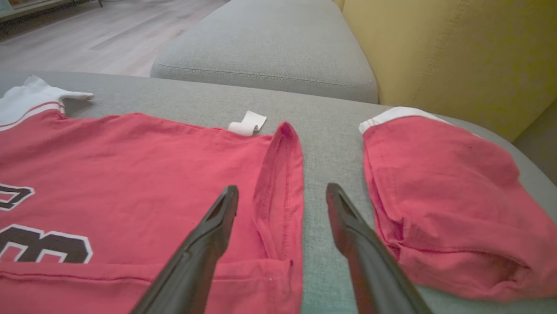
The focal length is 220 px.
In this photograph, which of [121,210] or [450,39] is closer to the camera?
[121,210]

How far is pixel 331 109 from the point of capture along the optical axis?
1.049 ft

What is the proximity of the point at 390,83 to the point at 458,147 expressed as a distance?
1.198 ft

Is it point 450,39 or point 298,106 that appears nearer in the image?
point 298,106

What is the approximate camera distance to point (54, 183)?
0.176 meters

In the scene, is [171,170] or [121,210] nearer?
[121,210]

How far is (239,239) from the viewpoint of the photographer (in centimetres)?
15.0

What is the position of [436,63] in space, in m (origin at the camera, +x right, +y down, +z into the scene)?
(0.291, -0.171, 0.403)

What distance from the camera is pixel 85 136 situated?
208 mm

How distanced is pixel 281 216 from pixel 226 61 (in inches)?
17.08

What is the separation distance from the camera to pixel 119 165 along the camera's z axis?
195 millimetres

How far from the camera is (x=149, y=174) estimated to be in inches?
7.47

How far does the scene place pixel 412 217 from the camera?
6.21 inches

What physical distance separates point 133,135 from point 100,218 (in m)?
0.089

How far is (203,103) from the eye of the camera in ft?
0.958

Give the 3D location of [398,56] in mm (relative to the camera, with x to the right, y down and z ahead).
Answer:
(264, -220, 488)

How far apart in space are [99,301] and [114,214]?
6.1 centimetres

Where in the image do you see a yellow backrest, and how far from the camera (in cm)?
(458, 55), 37.9 cm
